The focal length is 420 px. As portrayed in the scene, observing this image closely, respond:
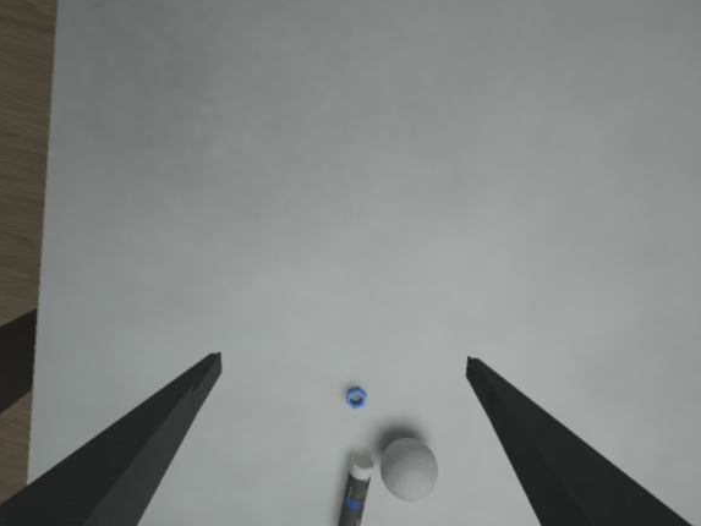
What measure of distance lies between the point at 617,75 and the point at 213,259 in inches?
10.65

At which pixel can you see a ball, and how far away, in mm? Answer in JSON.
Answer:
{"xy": [409, 469], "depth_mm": 273}

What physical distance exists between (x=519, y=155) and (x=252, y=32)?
173mm

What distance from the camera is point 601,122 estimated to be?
261 mm

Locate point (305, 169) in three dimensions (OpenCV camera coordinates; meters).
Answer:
(-0.028, -0.057, 0.259)

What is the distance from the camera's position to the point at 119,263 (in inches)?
10.55

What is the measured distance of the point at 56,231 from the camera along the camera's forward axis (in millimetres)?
262

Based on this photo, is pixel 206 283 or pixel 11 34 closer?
pixel 206 283

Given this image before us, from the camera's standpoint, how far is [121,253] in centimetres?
26.6

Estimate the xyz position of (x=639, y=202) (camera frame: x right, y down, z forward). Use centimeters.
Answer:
(18.6, -3.9, 27.3)

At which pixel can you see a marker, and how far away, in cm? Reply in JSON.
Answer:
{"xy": [354, 503], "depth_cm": 30.0}

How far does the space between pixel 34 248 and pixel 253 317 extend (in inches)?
39.36

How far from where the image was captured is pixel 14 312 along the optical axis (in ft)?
3.41

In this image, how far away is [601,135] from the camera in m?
0.26

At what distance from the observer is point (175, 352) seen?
0.931 ft

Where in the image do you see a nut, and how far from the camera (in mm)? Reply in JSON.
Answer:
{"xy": [356, 403], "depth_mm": 295}

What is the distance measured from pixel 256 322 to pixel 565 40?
0.837ft

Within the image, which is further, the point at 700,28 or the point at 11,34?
the point at 11,34

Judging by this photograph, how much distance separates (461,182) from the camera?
265 millimetres

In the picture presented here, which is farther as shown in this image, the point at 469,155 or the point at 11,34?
the point at 11,34
